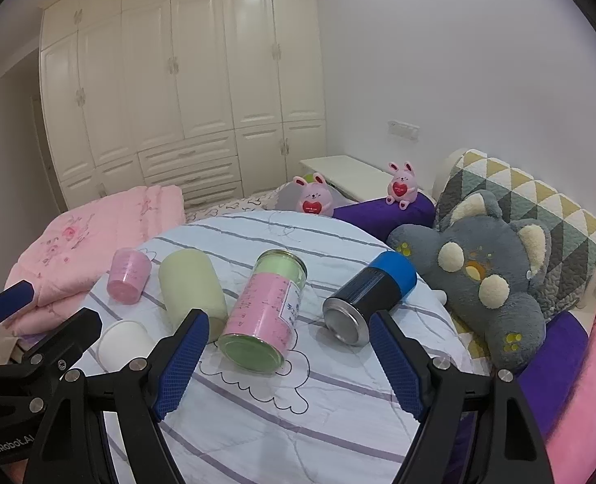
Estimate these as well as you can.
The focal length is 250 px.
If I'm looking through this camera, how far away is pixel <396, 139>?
around 1.31 m
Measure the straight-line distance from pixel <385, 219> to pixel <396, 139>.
around 0.79 m
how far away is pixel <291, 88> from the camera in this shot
around 1.78 m
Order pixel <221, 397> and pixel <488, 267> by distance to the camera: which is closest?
pixel <221, 397>
